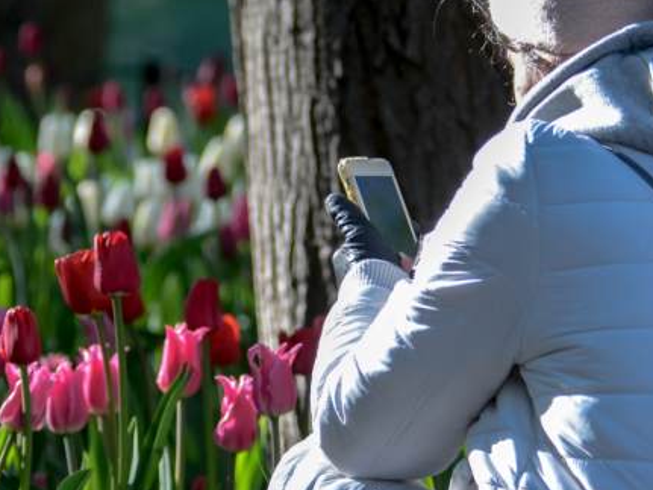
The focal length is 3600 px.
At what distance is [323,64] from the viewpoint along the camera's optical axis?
22.0 feet

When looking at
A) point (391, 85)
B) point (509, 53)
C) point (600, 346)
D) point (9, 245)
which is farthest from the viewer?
point (9, 245)

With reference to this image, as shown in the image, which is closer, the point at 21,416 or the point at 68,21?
the point at 21,416

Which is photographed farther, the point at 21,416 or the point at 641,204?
the point at 21,416

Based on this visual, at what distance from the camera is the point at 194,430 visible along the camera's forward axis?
22.9 ft

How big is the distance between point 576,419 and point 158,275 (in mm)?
4579

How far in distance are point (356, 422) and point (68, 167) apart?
19.9 feet

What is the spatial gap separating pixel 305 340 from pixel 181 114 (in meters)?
10.1

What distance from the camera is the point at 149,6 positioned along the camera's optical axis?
42.7m

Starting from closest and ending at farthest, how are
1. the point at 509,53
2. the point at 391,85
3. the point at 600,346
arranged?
the point at 600,346 → the point at 509,53 → the point at 391,85

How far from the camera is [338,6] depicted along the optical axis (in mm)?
6674

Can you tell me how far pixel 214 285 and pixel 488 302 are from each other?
1445 mm

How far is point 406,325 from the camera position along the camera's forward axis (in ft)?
13.0

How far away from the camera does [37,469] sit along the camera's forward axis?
230 inches

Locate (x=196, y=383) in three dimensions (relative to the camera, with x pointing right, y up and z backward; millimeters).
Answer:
(-188, -199, -5186)

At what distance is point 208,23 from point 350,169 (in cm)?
3606

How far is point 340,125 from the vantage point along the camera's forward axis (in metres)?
6.70

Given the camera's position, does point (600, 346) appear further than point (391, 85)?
No

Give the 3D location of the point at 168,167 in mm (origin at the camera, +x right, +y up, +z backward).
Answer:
(-379, 186, -8652)

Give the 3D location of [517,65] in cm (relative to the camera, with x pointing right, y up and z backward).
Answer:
(24, 23, -454)

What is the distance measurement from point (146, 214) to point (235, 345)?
3.46 metres

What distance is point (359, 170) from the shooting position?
5036mm

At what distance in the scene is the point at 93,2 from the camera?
15.1 meters
